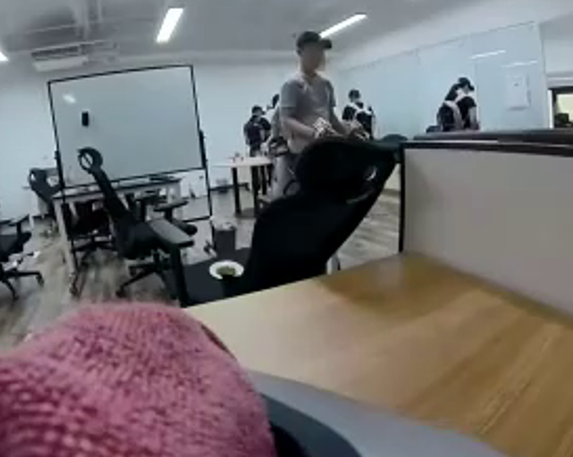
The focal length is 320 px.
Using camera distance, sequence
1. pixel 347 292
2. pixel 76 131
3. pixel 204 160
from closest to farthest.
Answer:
pixel 347 292 → pixel 76 131 → pixel 204 160

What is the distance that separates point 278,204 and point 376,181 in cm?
26.1

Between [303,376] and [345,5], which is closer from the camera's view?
[303,376]

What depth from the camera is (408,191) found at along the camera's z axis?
30.23 inches

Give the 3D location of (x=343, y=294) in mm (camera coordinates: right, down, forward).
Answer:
(104, 118, 596)

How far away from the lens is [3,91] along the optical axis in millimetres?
3848

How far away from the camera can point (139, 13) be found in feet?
14.396

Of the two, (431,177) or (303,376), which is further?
(431,177)

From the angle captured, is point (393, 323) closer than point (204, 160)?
Yes

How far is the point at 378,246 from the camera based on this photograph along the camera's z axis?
10.388 feet

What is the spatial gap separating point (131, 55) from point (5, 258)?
14.827 feet

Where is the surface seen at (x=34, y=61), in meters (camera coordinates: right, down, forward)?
(-4.087, -2.970, 3.834)

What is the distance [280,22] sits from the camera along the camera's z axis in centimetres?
577.5

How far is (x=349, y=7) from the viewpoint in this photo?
586.7 centimetres

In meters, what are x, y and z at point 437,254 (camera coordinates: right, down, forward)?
(0.334, 0.057, 0.723)

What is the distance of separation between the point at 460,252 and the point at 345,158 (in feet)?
1.062

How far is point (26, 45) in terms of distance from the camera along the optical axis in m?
3.592

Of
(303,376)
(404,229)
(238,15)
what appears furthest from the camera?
(238,15)

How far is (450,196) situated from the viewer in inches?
26.43

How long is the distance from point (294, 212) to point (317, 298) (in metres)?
0.263

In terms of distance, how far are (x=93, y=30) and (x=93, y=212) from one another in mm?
3740

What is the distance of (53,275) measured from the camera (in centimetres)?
246.6

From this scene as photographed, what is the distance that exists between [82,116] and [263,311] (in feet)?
7.945
